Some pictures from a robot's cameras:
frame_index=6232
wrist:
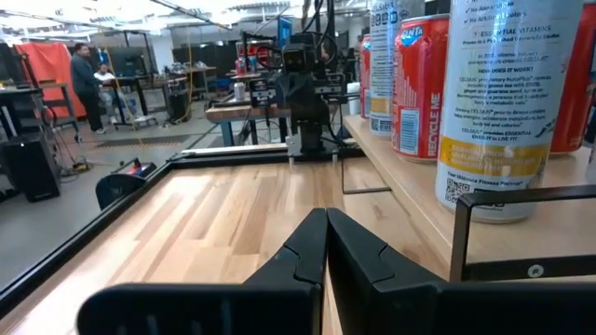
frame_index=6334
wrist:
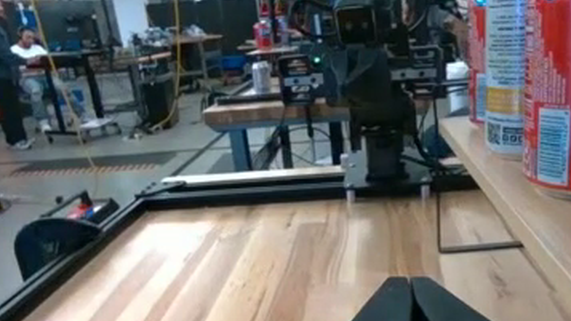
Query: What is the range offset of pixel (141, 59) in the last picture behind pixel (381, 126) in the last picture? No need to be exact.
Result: 4429 millimeters.
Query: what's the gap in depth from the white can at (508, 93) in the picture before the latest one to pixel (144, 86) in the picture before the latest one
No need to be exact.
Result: 4741 millimeters.
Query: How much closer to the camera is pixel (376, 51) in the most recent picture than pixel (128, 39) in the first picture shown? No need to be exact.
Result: 4018 millimeters.
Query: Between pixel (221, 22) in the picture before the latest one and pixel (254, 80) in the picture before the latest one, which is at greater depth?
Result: Pixel (221, 22) in the picture before the latest one.
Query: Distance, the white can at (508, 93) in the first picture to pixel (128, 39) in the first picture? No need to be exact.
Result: 5551 millimeters.
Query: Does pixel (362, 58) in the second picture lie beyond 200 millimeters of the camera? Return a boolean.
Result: True
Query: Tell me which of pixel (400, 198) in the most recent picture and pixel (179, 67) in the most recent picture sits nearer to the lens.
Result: Pixel (400, 198) in the most recent picture.
